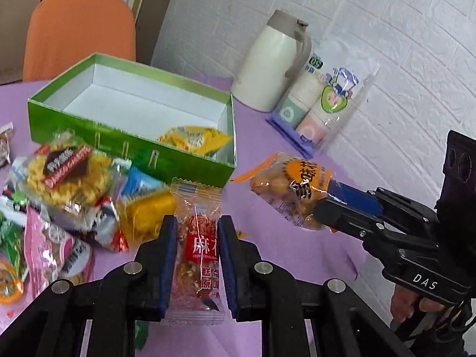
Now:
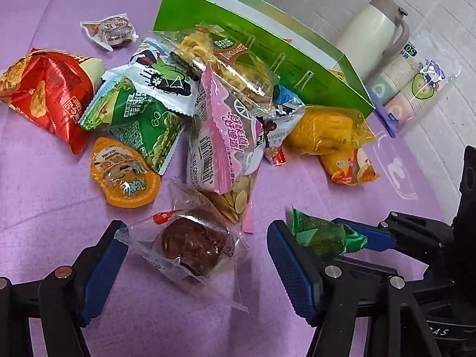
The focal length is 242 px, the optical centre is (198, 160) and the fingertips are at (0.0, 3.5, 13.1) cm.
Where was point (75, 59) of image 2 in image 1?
out of view
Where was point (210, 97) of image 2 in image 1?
[29, 233]
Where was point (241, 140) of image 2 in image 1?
[51, 262]
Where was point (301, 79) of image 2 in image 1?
[151, 159]
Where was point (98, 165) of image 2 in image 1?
out of view
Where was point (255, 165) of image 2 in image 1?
[80, 267]
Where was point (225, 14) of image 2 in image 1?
[71, 119]
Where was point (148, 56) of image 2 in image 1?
[9, 188]
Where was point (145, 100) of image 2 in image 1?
[8, 227]
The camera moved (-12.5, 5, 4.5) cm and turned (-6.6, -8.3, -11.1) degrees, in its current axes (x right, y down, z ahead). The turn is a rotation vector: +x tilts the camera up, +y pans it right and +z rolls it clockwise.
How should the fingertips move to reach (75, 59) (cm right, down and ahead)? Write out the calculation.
Same point in image 1: out of view, so can't triangulate
Depth ≈ 13.6 cm
Right of the camera ≈ -8.2 cm
Down from the camera ≈ -6.7 cm
From the fingertips = (right, down, depth) − fingertips = (-8.2, -6.7, 13.6) − (0.0, 3.5, 13.1) = (-8.2, -10.2, 0.5) cm
Would the fingertips close on that exact spot? no
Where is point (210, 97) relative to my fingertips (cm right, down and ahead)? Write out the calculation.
Same point in image 1: (29, 233)
Lens distortion: too large to triangulate
Depth ≈ 13.0 cm
Right of the camera = (x − centre x) × depth / focal length = (210 − 198) × 13.0 / 242 = 0.6 cm
Down from the camera = (y − centre y) × depth / focal length = (97 − 160) × 13.0 / 242 = -3.4 cm
From the fingertips = (right, down, depth) − fingertips = (0.6, -3.4, 13.0) − (0.0, 3.5, 13.1) = (0.6, -6.9, -0.1) cm
Would the fingertips close on that exact spot? no
